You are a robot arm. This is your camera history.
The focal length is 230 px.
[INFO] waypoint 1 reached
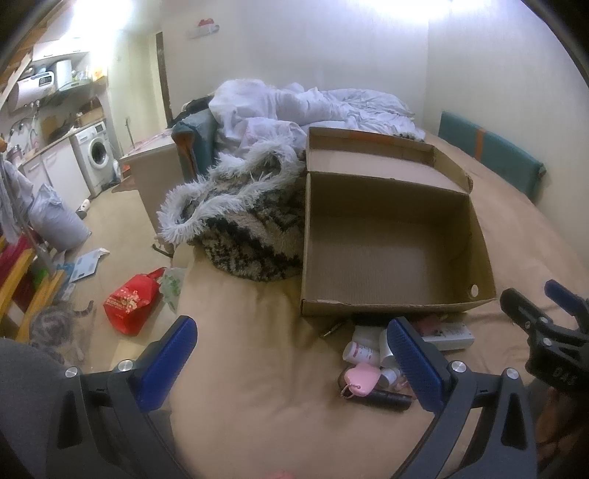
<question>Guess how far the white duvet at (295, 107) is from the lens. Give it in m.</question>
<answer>Roughly 0.830 metres.</answer>
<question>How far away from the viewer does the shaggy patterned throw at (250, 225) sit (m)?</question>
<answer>Roughly 0.346 metres.</answer>
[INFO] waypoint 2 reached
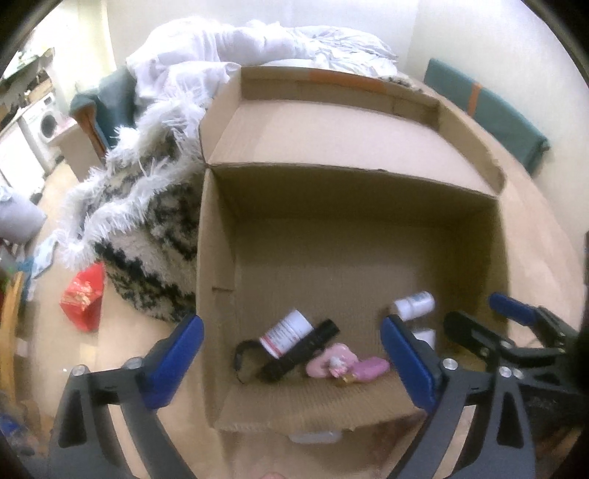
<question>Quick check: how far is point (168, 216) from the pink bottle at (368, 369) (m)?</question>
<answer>Roughly 0.243 metres.</answer>
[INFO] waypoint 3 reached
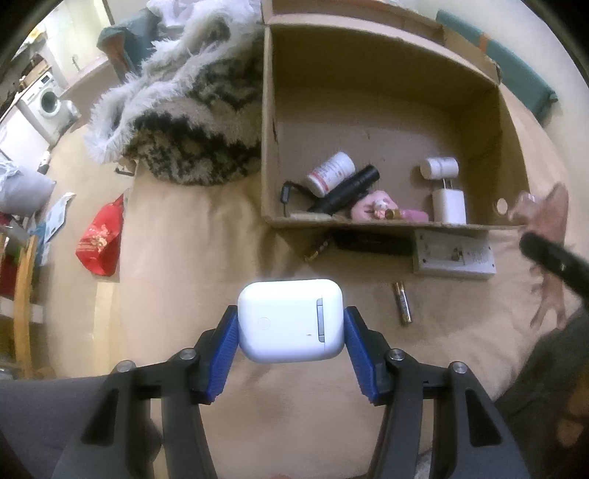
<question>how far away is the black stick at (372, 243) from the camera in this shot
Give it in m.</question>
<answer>Roughly 0.210 metres.</answer>
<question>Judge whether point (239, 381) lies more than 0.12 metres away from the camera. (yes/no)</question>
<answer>Yes.</answer>
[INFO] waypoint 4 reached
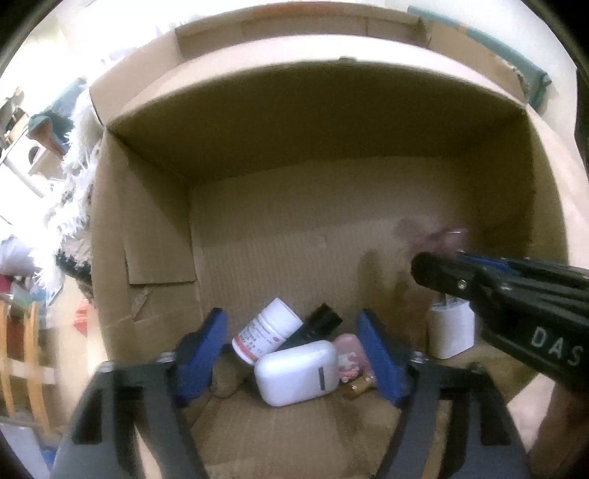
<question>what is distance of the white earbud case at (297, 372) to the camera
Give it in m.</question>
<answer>Roughly 0.121 metres.</answer>
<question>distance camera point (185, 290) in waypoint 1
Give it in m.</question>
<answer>Roughly 0.350 metres.</answer>
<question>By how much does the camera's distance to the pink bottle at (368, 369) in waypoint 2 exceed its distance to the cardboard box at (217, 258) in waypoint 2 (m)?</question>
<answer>Roughly 0.026 metres.</answer>
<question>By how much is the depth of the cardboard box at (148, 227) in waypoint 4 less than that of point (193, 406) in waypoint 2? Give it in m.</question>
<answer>0.065 metres.</answer>
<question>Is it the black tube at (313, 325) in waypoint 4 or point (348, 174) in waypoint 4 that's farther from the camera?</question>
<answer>Point (348, 174) in waypoint 4.</answer>
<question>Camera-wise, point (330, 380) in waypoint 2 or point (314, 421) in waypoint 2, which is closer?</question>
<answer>Point (314, 421) in waypoint 2.</answer>
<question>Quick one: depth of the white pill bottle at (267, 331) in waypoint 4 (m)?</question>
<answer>Roughly 0.139 metres.</answer>
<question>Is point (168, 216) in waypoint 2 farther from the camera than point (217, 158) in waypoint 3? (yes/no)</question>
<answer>No.</answer>
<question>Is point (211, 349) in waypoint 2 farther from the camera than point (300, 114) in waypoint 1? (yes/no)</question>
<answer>No.</answer>
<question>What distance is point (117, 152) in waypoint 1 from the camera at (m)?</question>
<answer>Roughly 2.082 metres.</answer>
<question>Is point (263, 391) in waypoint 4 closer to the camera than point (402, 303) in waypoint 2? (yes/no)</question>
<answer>Yes.</answer>
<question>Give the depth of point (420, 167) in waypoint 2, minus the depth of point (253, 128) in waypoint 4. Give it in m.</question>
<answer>0.049 metres.</answer>
